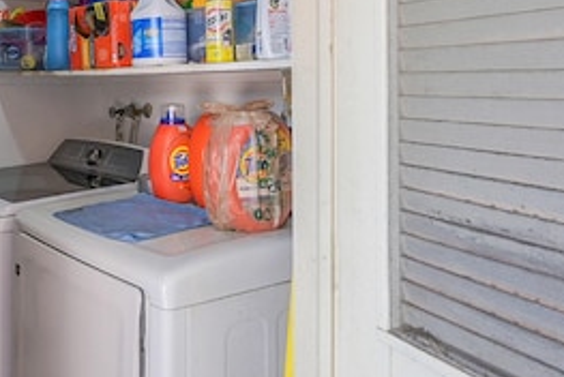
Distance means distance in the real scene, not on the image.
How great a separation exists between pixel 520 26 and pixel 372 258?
15.6 inches

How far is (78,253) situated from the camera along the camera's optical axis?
131cm

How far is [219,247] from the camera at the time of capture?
1315mm

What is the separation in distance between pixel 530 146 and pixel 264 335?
2.79 ft

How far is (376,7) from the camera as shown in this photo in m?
0.84

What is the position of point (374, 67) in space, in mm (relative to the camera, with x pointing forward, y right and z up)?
(862, 129, 191)

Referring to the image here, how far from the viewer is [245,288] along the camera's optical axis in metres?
1.33

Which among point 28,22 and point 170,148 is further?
point 28,22

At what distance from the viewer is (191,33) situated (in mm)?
1583

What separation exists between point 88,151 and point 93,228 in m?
0.88

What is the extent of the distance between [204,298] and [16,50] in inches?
59.7

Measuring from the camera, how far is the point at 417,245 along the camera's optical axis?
0.87 m

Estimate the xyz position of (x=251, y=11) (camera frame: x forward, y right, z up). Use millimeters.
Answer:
(1442, -87, 489)

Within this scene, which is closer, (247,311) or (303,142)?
(303,142)

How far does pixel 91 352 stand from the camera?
51.5 inches

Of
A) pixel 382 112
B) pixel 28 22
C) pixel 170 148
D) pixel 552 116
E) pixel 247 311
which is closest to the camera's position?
pixel 552 116

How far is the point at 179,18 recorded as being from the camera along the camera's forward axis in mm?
1528

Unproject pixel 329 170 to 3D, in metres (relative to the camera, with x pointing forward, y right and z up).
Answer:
(0.96, 0.07, 0.04)

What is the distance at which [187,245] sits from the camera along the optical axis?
133 centimetres

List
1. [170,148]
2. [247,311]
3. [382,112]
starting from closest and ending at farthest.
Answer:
[382,112] → [247,311] → [170,148]

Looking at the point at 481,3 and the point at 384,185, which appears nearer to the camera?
the point at 481,3

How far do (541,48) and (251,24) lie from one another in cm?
89

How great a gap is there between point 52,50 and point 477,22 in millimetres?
1669
